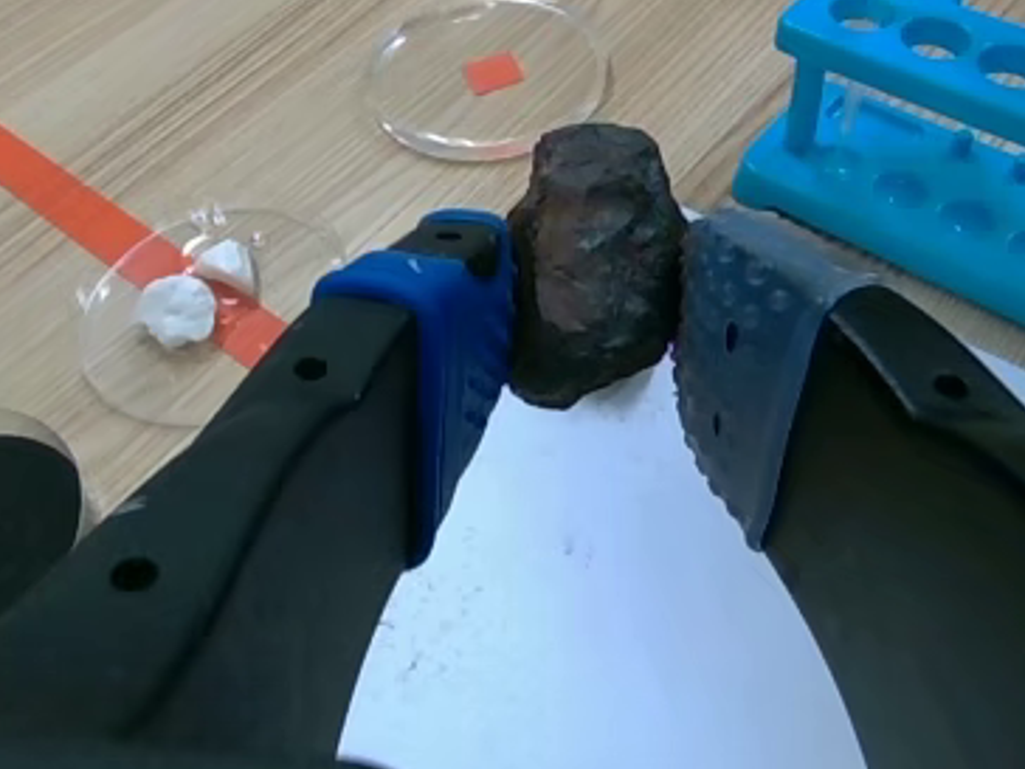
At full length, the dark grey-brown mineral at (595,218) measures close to 0.034 meters.
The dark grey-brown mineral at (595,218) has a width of 0.020 meters.
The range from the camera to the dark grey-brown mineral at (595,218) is 0.136 meters.
